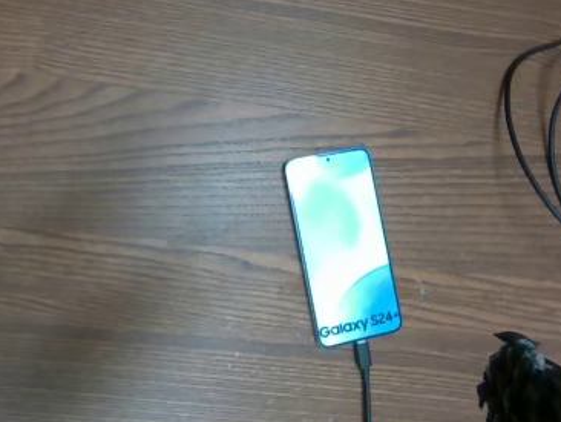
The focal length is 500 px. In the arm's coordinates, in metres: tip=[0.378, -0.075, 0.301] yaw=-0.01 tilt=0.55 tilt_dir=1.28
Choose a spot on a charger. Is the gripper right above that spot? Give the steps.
Charger: pixel (364, 392)
Going straight down, the gripper lands at: (148, 268)
Offset right in the picture ≈ 0.182 m
Offset up in the picture ≈ -0.103 m
Picture right, in the arm's axes = (cos(yaw), sin(yaw)) = (cos(-0.01), sin(-0.01)) = (1.000, -0.010)
Picture up, in the arm's axes = (-sin(yaw), cos(yaw)) = (0.010, 1.000)
Move = offset right · picture right + offset up · picture up = 0.182 · (1.000, -0.010) + (-0.103) · (0.010, 1.000) = (0.181, -0.105) m
New position = tip + move = (0.378, -0.075) + (0.181, -0.105) = (0.559, -0.180) m
Distance to move = √(0.181² + (-0.105)²) = 0.209 m
Lined up (within 0.02 m)? 0.209 ≥ 0.02, so no
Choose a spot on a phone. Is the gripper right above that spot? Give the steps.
Phone: pixel (342, 243)
Going straight down, the gripper lands at: (148, 268)
Offset right in the picture ≈ 0.159 m
Offset up in the picture ≈ 0.022 m
Picture right, in the arm's axes = (cos(yaw), sin(yaw)) = (cos(-0.01), sin(-0.01)) = (1.000, -0.010)
Picture up, in the arm's axes = (-sin(yaw), cos(yaw)) = (0.010, 1.000)
Move = offset right · picture right + offset up · picture up = 0.159 · (1.000, -0.010) + 0.022 · (0.010, 1.000) = (0.159, 0.020) m
New position = tip + move = (0.378, -0.075) + (0.159, 0.020) = (0.537, -0.055) m
Distance to move = √(0.159² + 0.020²) = 0.160 m
Lined up (within 0.02 m)? 0.160 ≥ 0.02, so no
